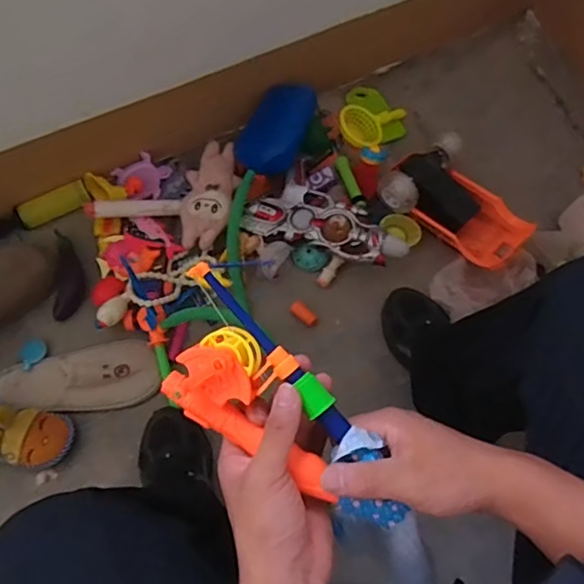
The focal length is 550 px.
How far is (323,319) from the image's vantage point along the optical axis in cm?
91.3

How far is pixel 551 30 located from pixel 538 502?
3.427ft

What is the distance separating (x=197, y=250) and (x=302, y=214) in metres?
0.189

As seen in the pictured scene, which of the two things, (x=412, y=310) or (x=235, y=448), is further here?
(x=412, y=310)

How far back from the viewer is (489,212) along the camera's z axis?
91.9cm

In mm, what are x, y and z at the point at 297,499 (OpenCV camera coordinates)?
(4, 130, 347)

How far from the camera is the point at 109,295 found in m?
0.883

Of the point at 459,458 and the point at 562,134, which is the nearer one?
the point at 459,458

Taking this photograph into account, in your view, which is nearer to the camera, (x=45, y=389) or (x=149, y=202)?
(x=45, y=389)

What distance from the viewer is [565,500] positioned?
33.9 centimetres

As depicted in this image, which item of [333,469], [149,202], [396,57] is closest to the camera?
[333,469]

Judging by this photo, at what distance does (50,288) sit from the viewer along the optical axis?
0.879m

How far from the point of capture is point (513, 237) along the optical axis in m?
0.906

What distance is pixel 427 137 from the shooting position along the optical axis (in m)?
1.040

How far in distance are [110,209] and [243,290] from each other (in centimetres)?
25.9

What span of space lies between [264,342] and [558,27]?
3.364ft

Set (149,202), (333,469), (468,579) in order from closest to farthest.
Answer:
(333,469)
(468,579)
(149,202)

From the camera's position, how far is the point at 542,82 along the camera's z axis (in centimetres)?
105.5

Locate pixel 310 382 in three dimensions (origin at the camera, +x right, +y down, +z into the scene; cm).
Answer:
(1.3, 6.1, 37.3)

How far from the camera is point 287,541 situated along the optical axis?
0.331 m

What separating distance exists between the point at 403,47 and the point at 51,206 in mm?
860

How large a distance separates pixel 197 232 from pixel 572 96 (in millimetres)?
742

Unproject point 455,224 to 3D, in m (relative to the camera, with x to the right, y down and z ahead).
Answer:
(0.264, -0.109, 0.893)
